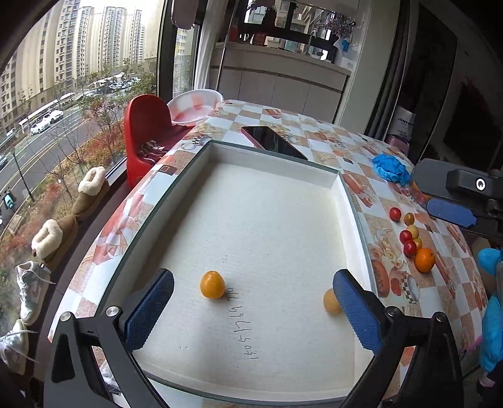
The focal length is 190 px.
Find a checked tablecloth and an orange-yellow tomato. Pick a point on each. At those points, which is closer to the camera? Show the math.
Checked tablecloth: pixel (317, 138), depth: about 47.5 cm
Orange-yellow tomato: pixel (213, 285), depth: about 13.5 cm
Compare the depths: 13.5 < 47.5
Closer: orange-yellow tomato
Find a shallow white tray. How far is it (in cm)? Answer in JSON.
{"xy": [267, 204], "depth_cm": 24.4}
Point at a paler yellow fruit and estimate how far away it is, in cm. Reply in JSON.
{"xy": [328, 301], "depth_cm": 14.7}
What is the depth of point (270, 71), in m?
1.271
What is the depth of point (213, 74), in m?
1.294
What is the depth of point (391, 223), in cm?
27.1
